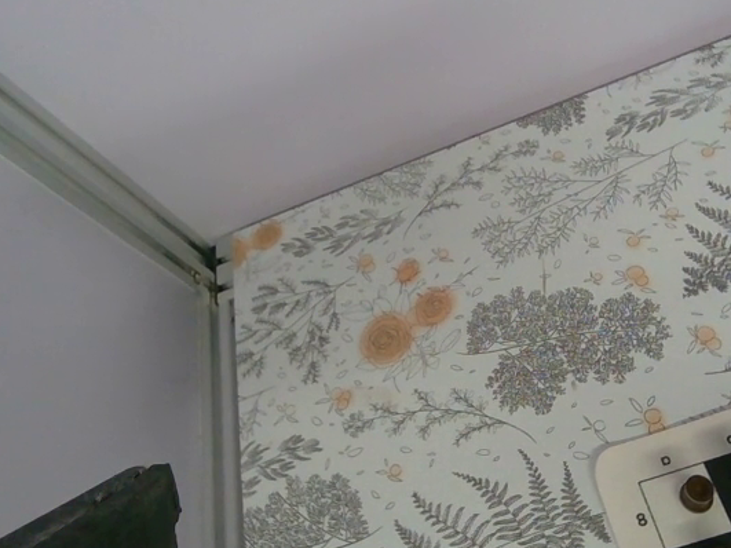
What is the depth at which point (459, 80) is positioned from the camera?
18.12 inches

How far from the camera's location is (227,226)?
561mm

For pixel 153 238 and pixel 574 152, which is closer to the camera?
pixel 574 152

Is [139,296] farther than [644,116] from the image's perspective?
Yes

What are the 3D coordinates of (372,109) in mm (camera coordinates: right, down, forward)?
(7, -129, 474)

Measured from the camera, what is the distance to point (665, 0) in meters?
0.420

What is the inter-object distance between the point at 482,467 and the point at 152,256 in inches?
13.04

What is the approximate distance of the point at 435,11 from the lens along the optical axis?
41.2cm

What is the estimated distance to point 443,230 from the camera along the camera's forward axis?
0.453 metres

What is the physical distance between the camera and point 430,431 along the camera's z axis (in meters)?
0.382

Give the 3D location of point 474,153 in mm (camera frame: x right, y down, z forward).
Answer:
(89, -98, 477)

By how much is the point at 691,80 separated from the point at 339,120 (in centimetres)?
27.4

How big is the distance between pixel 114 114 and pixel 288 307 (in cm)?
18.5

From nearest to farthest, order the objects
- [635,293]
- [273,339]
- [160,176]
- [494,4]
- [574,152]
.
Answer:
[635,293]
[494,4]
[574,152]
[273,339]
[160,176]

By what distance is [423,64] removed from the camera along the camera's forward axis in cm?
44.5

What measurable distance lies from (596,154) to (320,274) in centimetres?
23.2

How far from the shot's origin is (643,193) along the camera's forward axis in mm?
399

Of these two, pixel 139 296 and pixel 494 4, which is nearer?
pixel 494 4

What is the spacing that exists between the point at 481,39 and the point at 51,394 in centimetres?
37.2

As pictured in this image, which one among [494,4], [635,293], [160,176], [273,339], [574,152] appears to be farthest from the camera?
[160,176]

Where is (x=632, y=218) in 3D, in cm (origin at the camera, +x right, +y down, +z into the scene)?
(18.5, -3.9, 39.4)

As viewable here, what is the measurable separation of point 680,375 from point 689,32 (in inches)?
11.14

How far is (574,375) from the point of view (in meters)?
0.359
